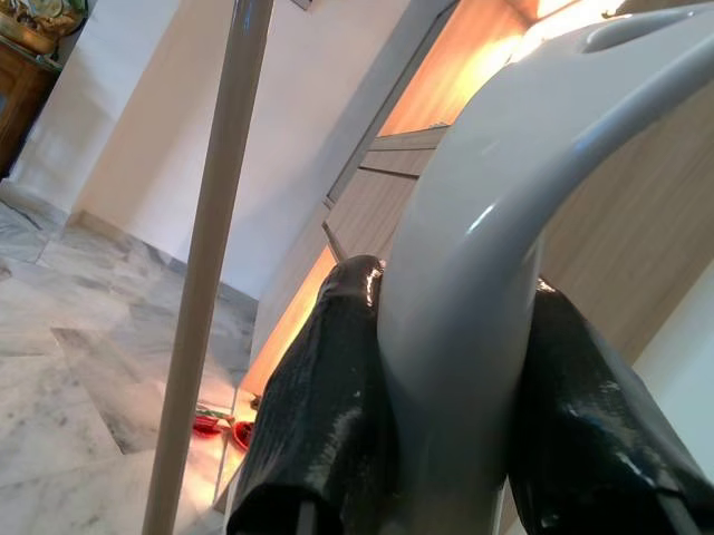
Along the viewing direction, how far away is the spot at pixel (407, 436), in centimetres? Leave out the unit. 6.1
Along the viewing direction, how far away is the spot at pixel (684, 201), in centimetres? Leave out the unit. 83.5
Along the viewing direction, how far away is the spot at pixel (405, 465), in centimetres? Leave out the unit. 6.3
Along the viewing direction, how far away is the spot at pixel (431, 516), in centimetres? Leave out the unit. 6.7
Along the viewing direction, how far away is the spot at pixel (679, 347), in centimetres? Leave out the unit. 81.6
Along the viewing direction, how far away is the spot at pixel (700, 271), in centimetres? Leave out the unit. 86.6
